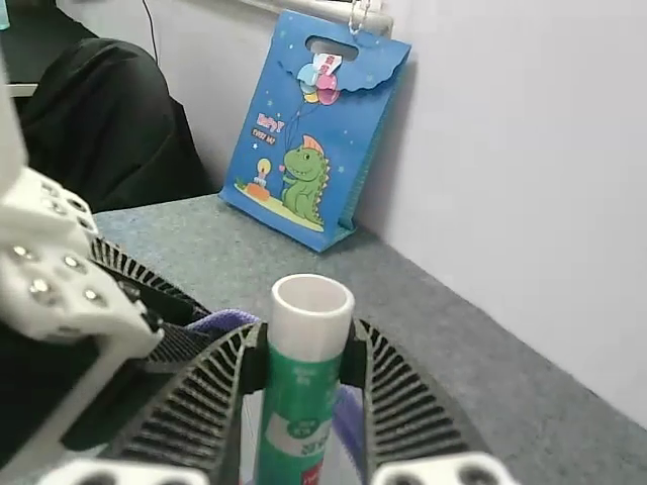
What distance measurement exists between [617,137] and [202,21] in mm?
868

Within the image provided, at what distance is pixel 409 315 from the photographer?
0.498 meters

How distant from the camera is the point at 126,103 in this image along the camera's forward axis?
0.897 metres

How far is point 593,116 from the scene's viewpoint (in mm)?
425

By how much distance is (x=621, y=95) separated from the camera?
15.93 inches

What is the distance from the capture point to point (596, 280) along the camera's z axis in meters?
0.449

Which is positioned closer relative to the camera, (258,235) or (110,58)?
(258,235)

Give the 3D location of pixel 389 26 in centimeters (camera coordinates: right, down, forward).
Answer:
(7.2, -27.6, 58.4)

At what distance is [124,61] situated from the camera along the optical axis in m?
0.903

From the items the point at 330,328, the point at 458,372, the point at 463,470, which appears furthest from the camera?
the point at 458,372

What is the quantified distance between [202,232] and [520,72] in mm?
394

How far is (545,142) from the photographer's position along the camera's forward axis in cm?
46.2

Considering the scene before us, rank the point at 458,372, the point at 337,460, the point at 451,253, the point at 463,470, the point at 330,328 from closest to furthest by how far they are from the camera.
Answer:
the point at 463,470 < the point at 330,328 < the point at 337,460 < the point at 458,372 < the point at 451,253

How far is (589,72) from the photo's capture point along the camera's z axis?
0.421m

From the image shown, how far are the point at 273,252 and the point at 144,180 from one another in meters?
0.457

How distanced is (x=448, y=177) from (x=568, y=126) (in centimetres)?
14.4

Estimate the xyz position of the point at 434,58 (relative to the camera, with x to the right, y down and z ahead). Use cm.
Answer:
(12.0, -21.9, 54.2)

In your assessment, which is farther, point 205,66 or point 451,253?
point 205,66

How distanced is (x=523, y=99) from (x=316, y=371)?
1.445ft

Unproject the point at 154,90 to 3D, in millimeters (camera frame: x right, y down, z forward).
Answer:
(-352, -300, 902)

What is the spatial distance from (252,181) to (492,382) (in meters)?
0.413

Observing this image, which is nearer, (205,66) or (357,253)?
(357,253)

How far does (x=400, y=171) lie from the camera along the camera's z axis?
0.604m
